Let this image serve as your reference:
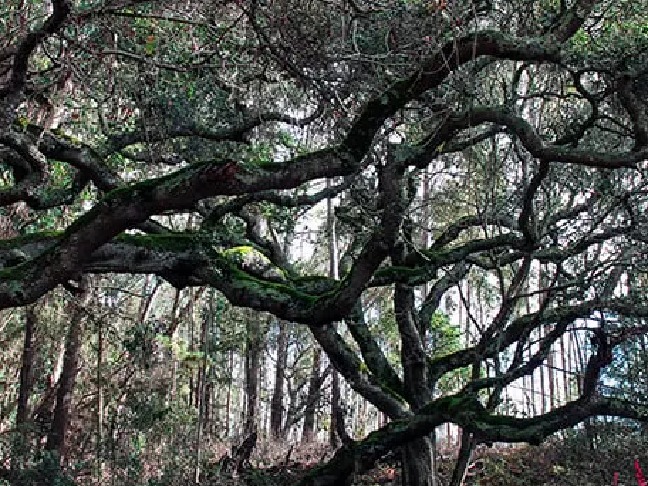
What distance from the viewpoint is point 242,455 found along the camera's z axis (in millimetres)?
15719

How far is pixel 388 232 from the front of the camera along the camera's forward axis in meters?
5.94

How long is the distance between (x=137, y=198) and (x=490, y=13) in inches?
267

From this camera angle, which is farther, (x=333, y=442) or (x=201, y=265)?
(x=333, y=442)

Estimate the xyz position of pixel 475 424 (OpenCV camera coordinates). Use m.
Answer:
(1.83, 2.21, 8.76)

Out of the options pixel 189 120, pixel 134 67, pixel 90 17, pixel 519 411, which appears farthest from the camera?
pixel 519 411

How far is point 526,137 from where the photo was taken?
262 inches

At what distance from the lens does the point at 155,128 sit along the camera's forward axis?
348 inches

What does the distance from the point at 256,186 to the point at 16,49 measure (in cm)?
310

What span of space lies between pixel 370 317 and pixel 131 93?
17.8 m

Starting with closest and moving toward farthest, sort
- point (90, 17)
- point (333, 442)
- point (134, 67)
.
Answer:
point (90, 17), point (134, 67), point (333, 442)

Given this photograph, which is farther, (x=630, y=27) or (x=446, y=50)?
(x=630, y=27)

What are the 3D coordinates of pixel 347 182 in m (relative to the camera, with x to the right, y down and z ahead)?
(0.31, -0.84, 10.10)

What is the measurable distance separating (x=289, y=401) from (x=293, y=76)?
23770 mm

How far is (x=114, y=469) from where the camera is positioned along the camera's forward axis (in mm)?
13779

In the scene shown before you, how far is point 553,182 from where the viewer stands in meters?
10.8

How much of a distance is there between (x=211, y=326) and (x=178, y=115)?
9702mm

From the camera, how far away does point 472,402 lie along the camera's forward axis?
9.08 m

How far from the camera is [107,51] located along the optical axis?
5654 mm

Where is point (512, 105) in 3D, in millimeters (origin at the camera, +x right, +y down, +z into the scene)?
(2099, -1535, 8331)

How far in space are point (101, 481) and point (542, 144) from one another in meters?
11.8

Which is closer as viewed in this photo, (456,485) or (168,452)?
(456,485)

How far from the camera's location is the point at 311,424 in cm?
2282
